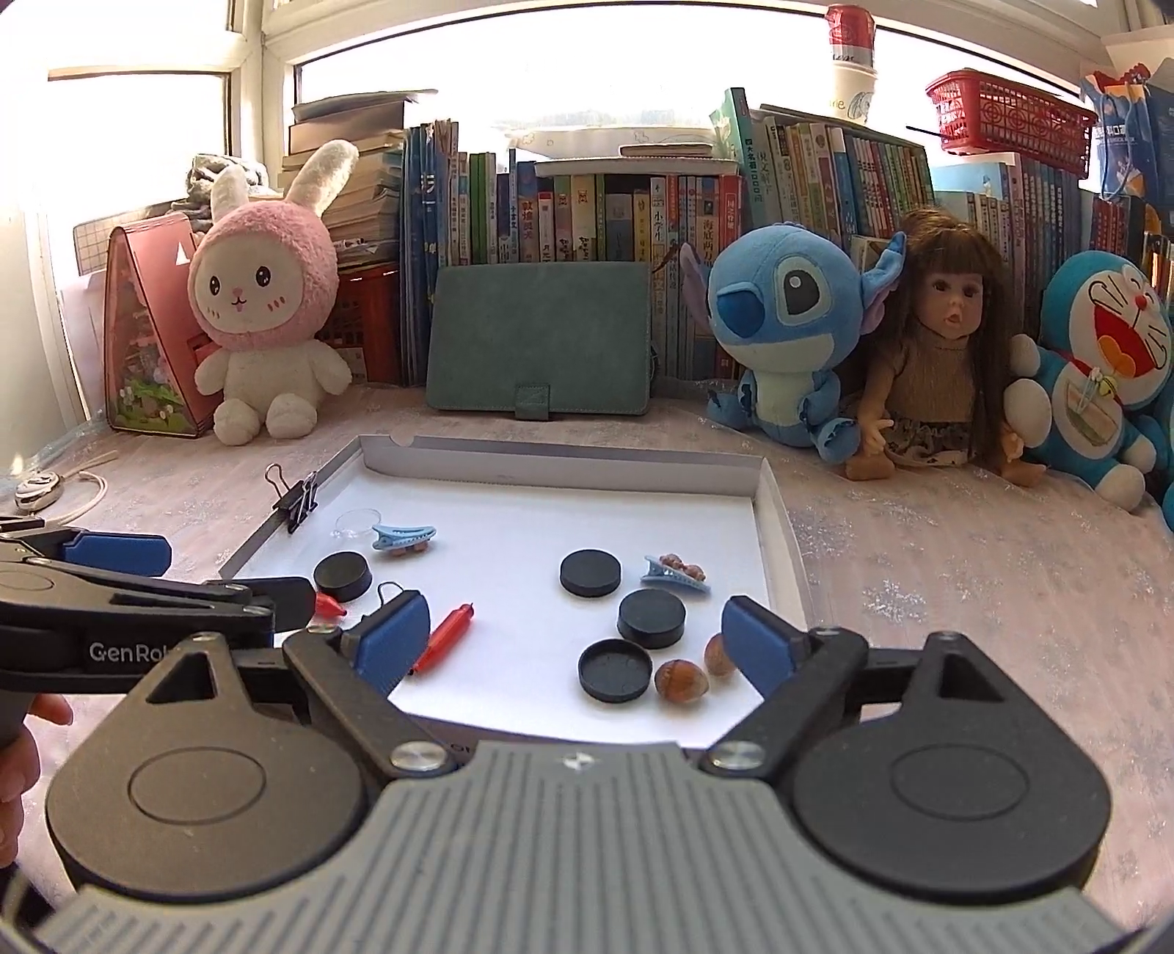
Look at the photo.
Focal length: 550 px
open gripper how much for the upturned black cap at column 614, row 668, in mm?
My estimate is 34 millimetres.
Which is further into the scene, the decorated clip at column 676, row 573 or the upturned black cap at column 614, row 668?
The decorated clip is the more distant one.
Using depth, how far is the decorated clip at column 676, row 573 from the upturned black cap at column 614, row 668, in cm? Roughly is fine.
Somewhere around 7 centimetres.
